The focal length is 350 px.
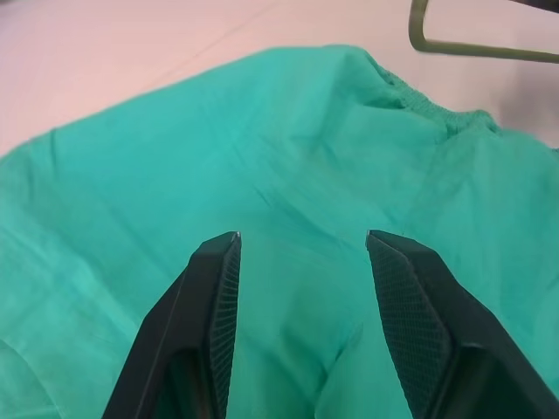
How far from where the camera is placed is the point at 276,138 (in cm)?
21.4

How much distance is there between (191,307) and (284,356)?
0.283 feet

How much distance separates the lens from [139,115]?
22.0 cm

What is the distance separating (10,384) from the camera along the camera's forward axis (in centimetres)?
14.0

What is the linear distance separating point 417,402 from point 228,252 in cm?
5.1

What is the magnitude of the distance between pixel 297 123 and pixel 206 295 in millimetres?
168

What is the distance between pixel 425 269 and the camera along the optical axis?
0.237 feet

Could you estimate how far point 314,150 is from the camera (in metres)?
0.213

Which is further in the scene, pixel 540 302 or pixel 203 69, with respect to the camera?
pixel 203 69

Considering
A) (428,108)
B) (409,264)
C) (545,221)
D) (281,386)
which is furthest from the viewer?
(428,108)

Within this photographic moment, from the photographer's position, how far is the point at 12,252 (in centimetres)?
16.9

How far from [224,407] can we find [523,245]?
0.180 m

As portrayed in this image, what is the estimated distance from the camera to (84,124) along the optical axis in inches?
8.34

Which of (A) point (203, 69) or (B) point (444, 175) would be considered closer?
(B) point (444, 175)

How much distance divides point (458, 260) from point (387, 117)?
0.117 m

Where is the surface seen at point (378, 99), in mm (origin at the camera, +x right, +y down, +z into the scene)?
(74, -84, 256)

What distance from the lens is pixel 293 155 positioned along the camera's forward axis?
0.681 ft

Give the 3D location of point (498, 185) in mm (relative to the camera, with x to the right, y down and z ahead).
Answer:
(129, -15, 201)

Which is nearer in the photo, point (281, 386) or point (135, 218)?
point (281, 386)

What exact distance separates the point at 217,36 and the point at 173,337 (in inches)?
14.11

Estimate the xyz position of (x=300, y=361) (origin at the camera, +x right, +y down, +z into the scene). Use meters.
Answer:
(0.008, 0.062, 0.140)

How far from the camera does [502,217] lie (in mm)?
188

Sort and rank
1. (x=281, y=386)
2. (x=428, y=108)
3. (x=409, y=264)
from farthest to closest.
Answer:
1. (x=428, y=108)
2. (x=281, y=386)
3. (x=409, y=264)
